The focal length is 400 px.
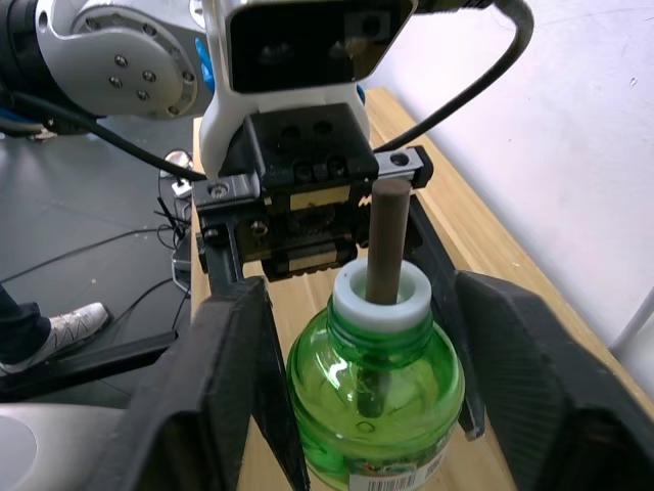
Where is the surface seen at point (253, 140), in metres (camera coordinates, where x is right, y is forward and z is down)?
(-0.022, 0.120, -0.031)

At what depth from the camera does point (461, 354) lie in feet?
0.38

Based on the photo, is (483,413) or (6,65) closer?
(483,413)

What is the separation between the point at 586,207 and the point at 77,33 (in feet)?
1.07

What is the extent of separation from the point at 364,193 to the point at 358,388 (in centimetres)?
5.8

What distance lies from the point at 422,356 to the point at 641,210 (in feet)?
0.76

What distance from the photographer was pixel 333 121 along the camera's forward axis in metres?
0.12

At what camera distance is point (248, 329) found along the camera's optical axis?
0.08m

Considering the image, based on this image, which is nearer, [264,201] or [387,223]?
[387,223]

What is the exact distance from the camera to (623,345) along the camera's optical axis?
0.27m

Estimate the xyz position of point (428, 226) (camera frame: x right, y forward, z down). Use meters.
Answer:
(0.035, 0.139, -0.006)

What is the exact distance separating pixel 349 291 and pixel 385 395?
29 mm

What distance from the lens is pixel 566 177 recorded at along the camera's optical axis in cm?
29.8

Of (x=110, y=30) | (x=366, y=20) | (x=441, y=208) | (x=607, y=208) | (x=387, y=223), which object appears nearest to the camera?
(x=387, y=223)

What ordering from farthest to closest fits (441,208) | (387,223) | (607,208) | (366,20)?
(441,208) → (607,208) → (366,20) → (387,223)

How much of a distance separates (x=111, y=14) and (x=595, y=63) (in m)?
0.28

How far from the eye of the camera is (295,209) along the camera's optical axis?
0.12m

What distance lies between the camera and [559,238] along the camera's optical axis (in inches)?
12.55

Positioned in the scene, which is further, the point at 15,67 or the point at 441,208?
the point at 441,208

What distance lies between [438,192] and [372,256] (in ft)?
1.15

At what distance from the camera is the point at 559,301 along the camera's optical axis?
11.84 inches

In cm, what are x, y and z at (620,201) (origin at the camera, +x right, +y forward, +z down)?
(19.1, 25.5, -2.8)

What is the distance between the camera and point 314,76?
0.11 m
